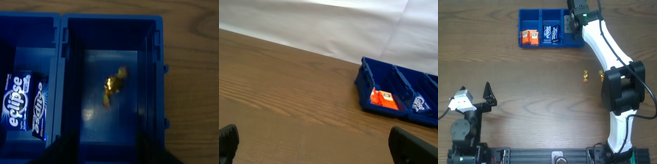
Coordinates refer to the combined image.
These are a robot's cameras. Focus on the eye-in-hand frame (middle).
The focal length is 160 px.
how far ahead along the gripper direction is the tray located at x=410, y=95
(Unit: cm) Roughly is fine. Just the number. 24
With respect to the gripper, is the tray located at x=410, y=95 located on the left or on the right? right
